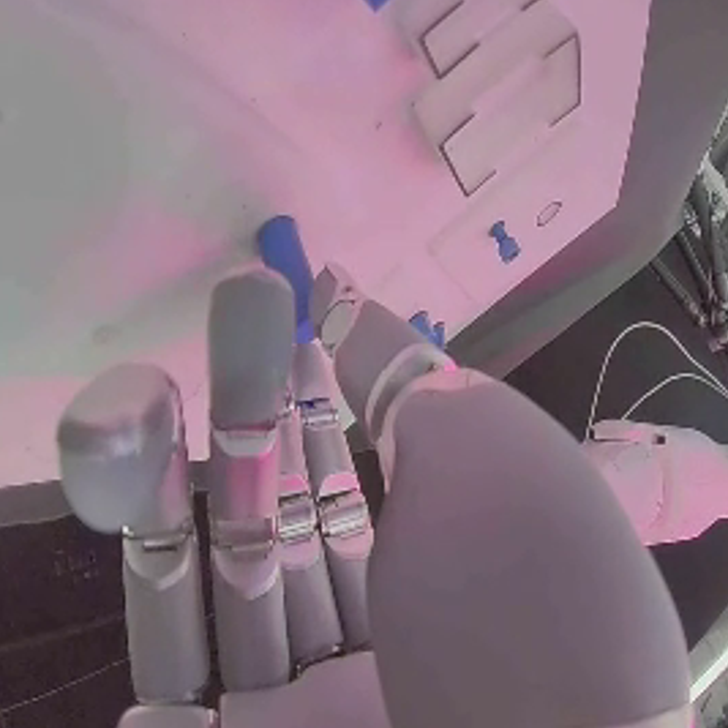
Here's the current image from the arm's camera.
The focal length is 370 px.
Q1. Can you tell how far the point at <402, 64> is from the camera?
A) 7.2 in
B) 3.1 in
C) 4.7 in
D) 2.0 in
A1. C)

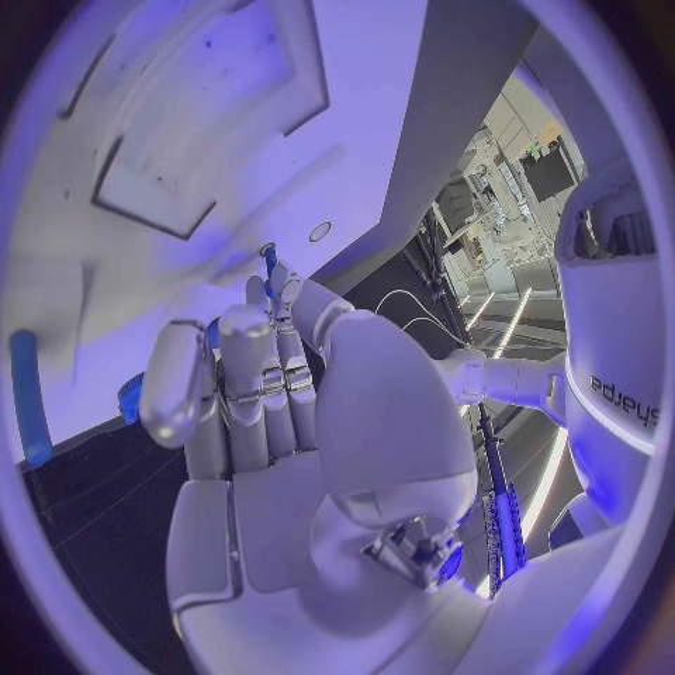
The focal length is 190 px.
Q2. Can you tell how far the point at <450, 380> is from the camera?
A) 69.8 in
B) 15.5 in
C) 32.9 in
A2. B)

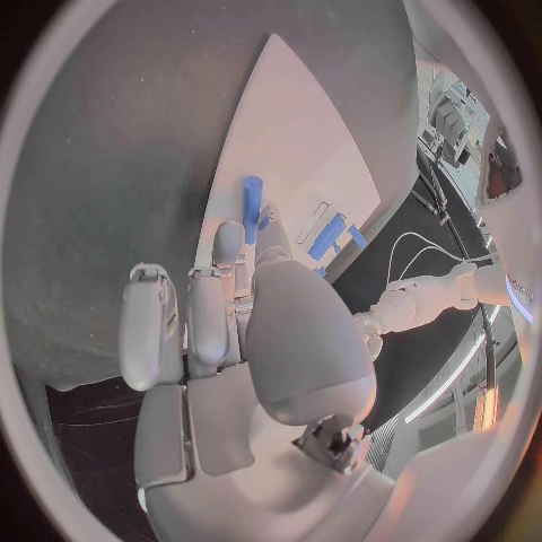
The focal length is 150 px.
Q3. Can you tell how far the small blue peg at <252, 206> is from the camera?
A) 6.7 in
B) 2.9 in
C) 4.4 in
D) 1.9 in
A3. C)

